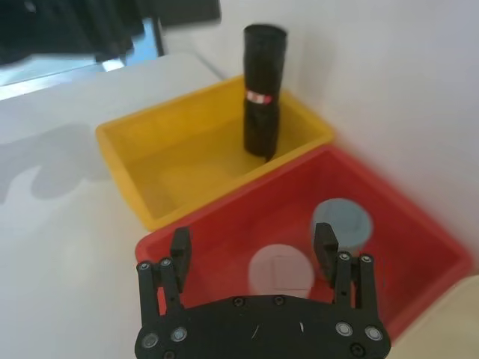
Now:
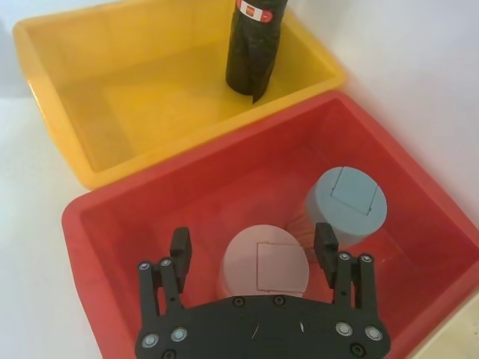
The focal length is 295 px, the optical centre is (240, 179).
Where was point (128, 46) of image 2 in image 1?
[168, 131]
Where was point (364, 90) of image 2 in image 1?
[349, 142]
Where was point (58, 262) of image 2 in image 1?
[124, 296]
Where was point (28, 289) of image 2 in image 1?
[103, 317]
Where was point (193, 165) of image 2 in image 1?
[223, 209]
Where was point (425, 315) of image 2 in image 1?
[414, 304]
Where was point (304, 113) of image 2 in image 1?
[303, 163]
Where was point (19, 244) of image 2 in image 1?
[96, 283]
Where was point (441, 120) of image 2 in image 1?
[408, 156]
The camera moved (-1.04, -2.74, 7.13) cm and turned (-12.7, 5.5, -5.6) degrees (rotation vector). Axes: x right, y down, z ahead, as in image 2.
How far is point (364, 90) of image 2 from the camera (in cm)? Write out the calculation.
In image 1: (349, 142)
Lens distortion: small
With the camera's turn undone = (349, 142) rotated by (12.7, -5.5, 5.6) degrees = (329, 85)
Disparity in x = 329 - 364 = -35 px
Pixels from centre = 329 - 240 = 89 px
Depth = (focal length × move right - pixels from centre × move ahead) / disparity = (295 × (-1.04) - 89 × 7.13) / (-35) = (-306.8 - 634.57) / (-35) = -941.37 / (-35) = 26.9 cm
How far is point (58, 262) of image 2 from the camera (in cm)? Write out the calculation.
In image 1: (124, 296)
Lens distortion: small
With the camera's turn undone = (124, 296) rotated by (12.7, -5.5, 5.6) degrees = (90, 216)
Disparity in y = 216 - 262 = -46 px
Pixels from centre = 216 - 179 = 37 px
Depth = (focal length × move down - pixels from centre × move ahead) / disparity = (295 × (-2.74) - 37 × 7.13) / (-46) = (-808.3 - 263.81) / (-46) = -1072.11 / (-46) = 23.3 cm
